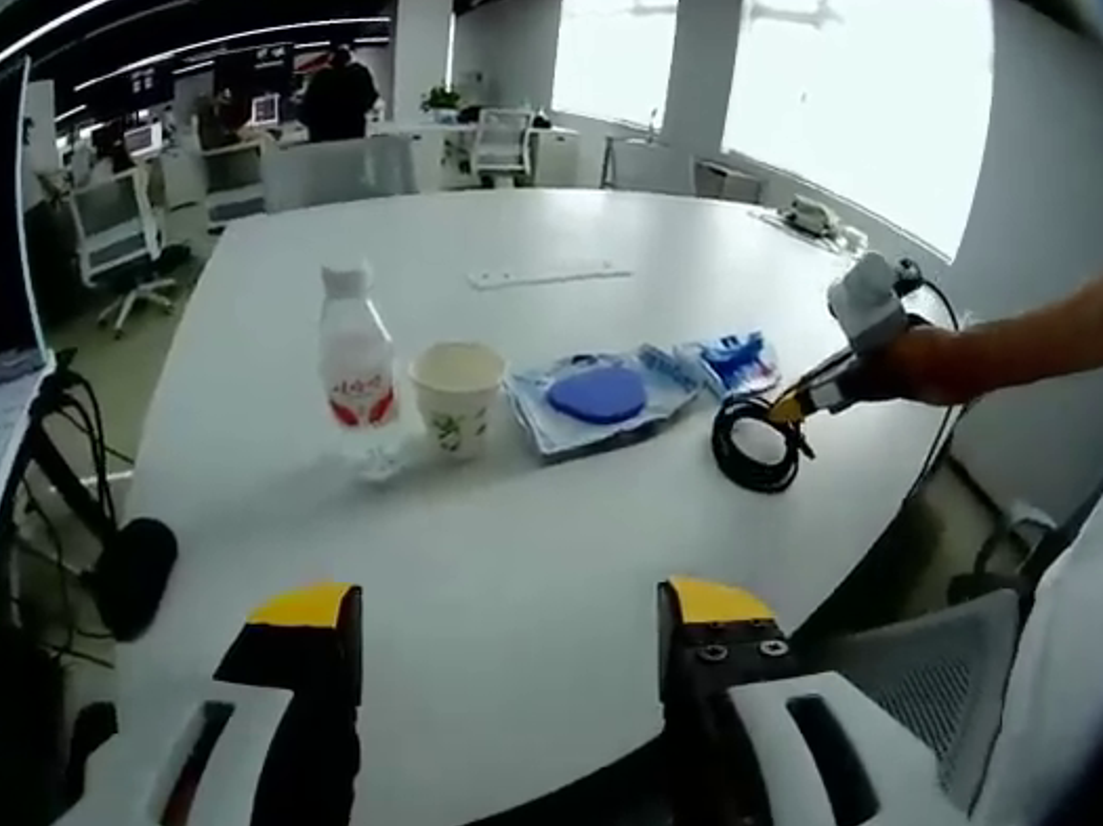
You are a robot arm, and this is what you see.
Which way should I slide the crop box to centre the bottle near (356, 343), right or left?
left
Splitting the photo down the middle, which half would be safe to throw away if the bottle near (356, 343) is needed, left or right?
right
